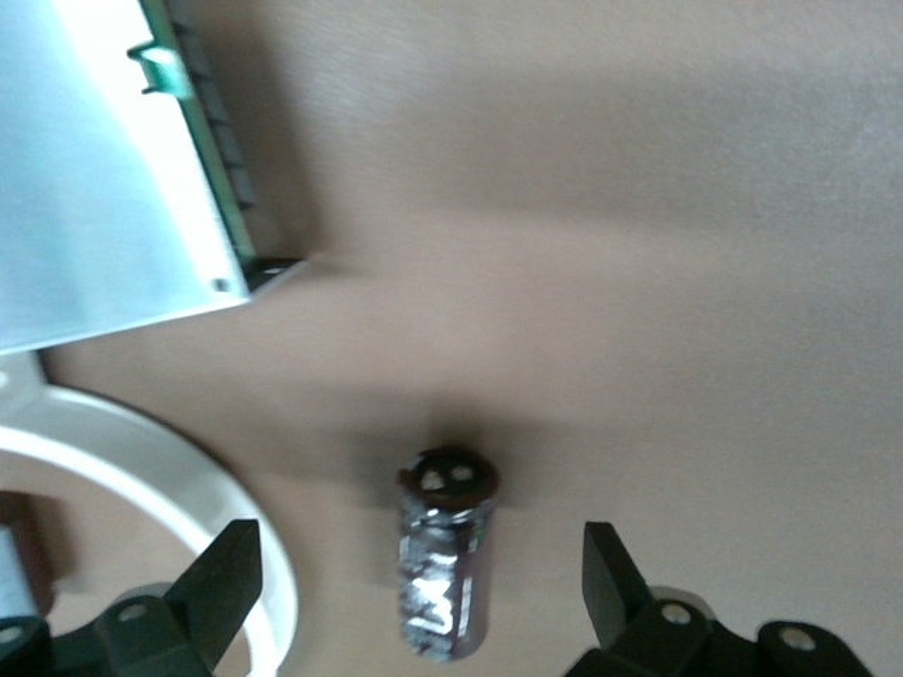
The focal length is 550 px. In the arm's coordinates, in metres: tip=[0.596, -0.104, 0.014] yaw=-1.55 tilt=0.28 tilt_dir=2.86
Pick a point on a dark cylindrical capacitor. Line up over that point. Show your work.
Dark cylindrical capacitor: at (449, 485)
Spot straight below the gripper: (421, 551)
Error right in the picture ≈ 0.008 m
Error up in the picture ≈ 0.023 m
Picture right, in the arm's axes = (cos(yaw), sin(yaw)) = (cos(-1.55), sin(-1.55)) = (0.021, -1.000)
Picture up, in the arm's axes = (-sin(yaw), cos(yaw)) = (1.000, 0.021)
Move = error right × picture right + error up × picture up = 0.008 × (0.021, -1.000) + 0.023 × (1.000, 0.021) = (0.023, -0.008) m
Goal = tip + move = (0.596, -0.104) + (0.023, -0.008) = (0.619, -0.112) m
Distance to move = √(0.023² + (-0.008)²) = 0.024 m
Already lined up (within 0.02 m)? 0.024 ≥ 0.02, so no
